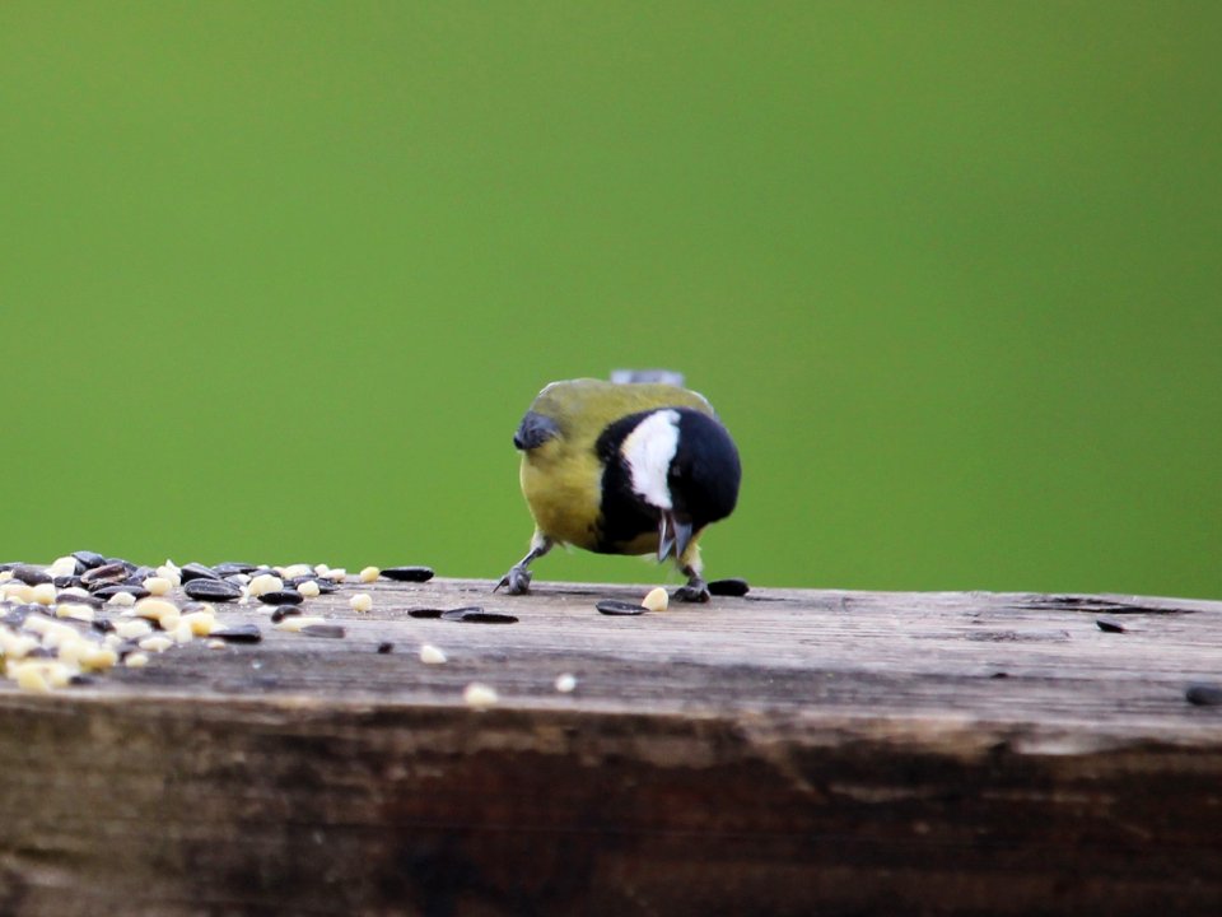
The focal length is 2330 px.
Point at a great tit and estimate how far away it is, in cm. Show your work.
Position in the image: (624, 473)
Endpoints: (522, 465), (738, 483)
Size in pixels = sqrt((738 - 522)^2 + (483 - 465)^2) = 217 px
Physical size ≈ 4.9 cm
Depth = focal length * physical size / size in pixels = 2330 * 4.9 / 217 = 52.6 cm
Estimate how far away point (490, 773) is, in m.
0.32
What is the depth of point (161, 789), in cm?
31.9
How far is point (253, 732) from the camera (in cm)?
31.9
